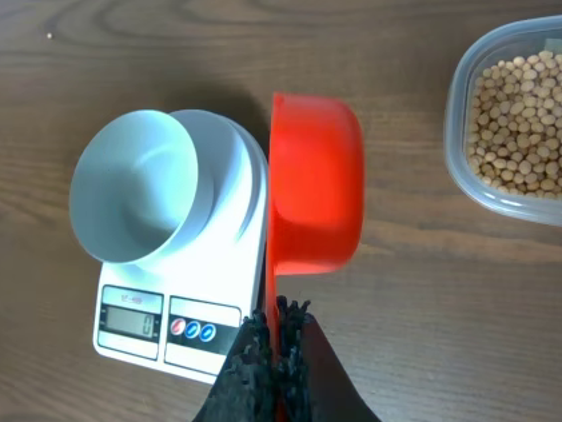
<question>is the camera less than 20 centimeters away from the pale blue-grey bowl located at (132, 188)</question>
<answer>Nope</answer>
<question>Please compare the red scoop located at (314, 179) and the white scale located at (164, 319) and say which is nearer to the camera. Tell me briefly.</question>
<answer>That's the red scoop.</answer>
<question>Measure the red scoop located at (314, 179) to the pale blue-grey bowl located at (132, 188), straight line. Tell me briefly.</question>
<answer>It's about 30.4 centimeters.</answer>
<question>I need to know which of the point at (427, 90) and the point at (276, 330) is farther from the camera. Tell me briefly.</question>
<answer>The point at (427, 90), it's more distant.</answer>
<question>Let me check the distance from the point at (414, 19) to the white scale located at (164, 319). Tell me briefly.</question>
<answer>Best guess: 32.4 centimeters.</answer>
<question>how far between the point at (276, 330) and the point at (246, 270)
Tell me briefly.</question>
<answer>It comes to 25.1 centimeters.</answer>
